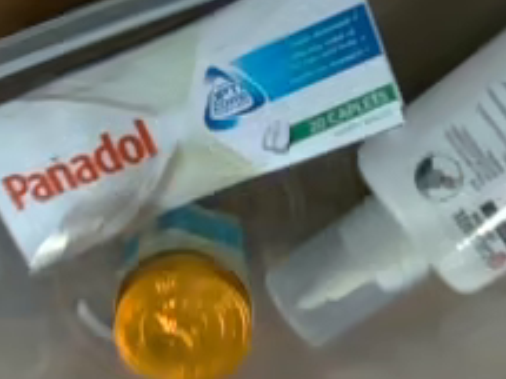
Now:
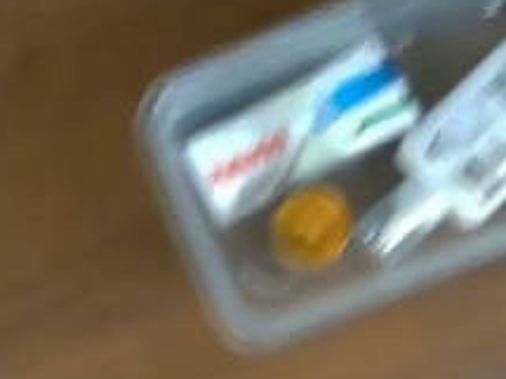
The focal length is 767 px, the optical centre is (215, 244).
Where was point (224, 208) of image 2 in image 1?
[29, 245]
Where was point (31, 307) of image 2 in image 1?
out of view
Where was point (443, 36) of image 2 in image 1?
out of view
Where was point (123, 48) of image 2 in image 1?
out of view
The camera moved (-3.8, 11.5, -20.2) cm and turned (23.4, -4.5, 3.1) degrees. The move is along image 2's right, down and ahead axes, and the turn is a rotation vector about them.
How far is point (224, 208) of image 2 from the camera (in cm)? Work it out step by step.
Same point in image 1: (29, 245)
Lens distortion: small
Without the rotation = (29, 245) rotated by (-23.4, 4.5, -3.1) degrees = (88, 584)
Disparity in y = 584 − 208 = 376 px
Pixels from centre = 584 − 244 = 340 px
Depth = (focal length × move down − pixels from centre × move ahead) ÷ disparity = (767 × 11.5 − 340 × (-20.2)) ÷ 376 = (8820.5 − (-6868)) ÷ 376 = 15688.5 ÷ 376 = 41.7 cm
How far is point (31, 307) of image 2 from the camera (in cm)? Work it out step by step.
Same point in image 1: out of view, so can't triangulate
Estimated depth ≈ 45.3 cm
